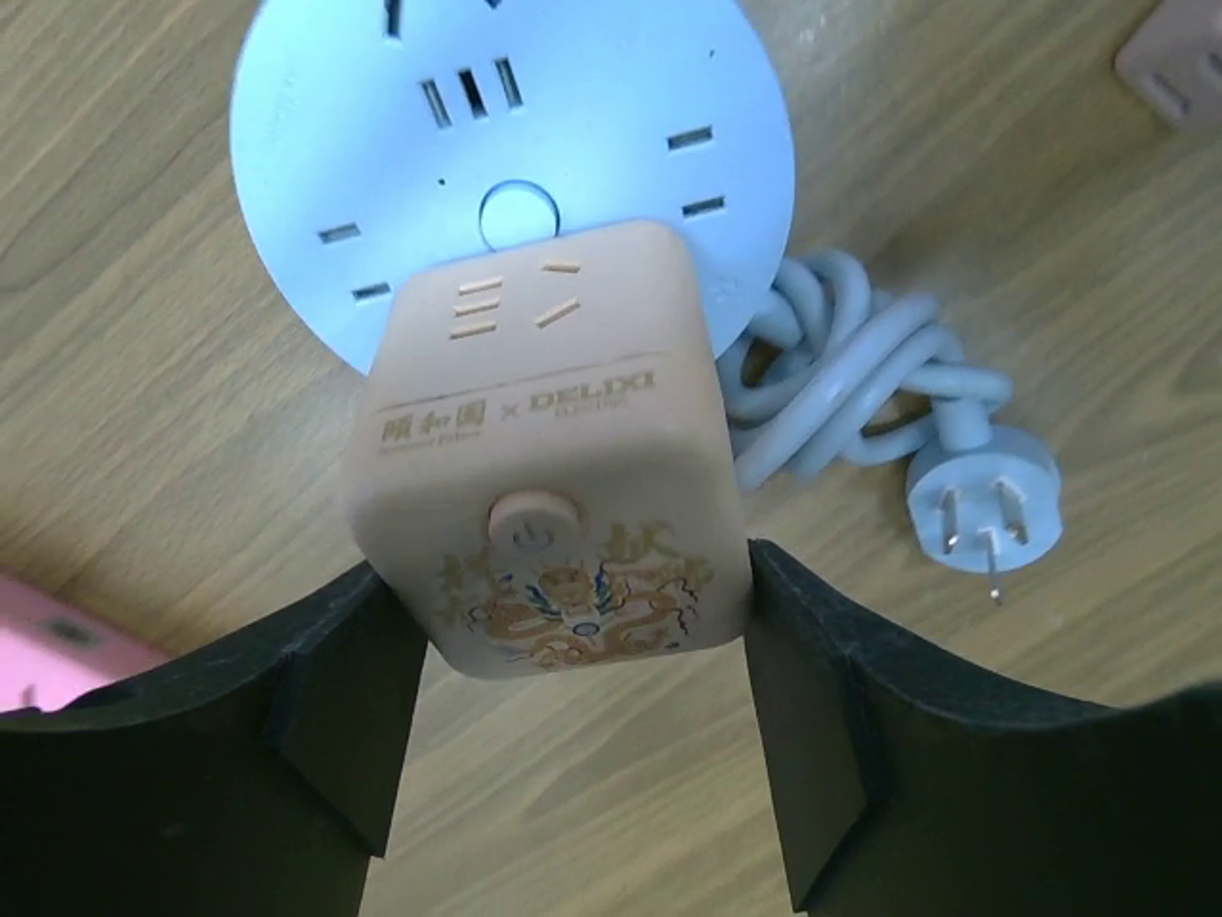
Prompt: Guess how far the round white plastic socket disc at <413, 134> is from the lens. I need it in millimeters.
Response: 119

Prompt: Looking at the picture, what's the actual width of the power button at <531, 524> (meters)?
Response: 0.012

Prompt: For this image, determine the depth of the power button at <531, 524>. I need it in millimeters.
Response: 102

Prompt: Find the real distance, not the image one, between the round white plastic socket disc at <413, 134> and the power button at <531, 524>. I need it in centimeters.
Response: 6.7

